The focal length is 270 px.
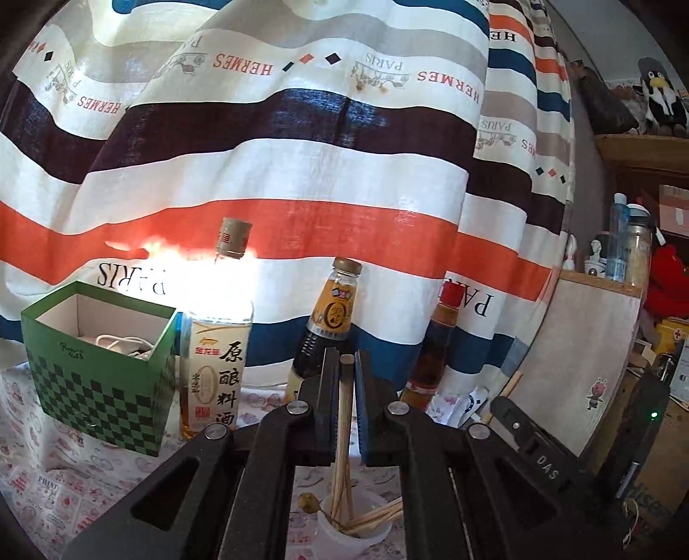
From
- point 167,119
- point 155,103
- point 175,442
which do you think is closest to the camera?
point 155,103

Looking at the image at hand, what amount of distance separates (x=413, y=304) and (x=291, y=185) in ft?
0.581

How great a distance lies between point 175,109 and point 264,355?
0.983 feet

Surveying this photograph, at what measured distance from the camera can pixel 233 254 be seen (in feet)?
0.735

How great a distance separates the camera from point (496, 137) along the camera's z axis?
1.044 ft

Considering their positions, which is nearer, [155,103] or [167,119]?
[155,103]

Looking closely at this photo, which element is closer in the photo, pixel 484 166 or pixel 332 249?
pixel 332 249

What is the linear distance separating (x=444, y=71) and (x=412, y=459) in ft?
1.178

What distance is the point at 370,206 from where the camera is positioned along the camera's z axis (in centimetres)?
29.1

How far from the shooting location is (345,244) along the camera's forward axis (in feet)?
1.003

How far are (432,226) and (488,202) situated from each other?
16.7 cm

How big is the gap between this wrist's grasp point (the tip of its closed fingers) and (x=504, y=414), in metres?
0.158

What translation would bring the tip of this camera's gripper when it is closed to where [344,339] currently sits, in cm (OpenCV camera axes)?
(0.2, 2.4, 16.7)

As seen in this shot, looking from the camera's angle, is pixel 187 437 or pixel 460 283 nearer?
pixel 187 437

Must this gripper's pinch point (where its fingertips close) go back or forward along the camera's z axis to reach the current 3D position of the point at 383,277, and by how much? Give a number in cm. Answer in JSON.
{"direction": "forward", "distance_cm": 15.2}

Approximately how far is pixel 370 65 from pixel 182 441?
0.500m

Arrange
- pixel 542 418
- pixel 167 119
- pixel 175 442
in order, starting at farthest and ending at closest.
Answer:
pixel 542 418 > pixel 175 442 > pixel 167 119

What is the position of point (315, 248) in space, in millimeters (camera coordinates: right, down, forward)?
(-31, -43, 292)

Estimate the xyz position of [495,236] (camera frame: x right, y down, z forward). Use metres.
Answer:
(0.223, -0.075, 0.335)

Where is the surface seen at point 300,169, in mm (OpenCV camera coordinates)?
(-43, -122, 250)

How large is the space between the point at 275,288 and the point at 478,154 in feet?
1.196

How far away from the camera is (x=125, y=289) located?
0.249m

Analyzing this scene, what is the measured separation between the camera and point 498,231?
0.332 metres

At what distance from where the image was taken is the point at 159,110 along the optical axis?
0.162m

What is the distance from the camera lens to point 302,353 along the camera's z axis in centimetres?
29.7

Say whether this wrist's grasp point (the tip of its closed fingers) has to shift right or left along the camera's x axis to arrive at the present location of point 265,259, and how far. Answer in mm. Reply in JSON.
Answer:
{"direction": "left", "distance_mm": 82}

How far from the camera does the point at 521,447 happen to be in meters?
0.120
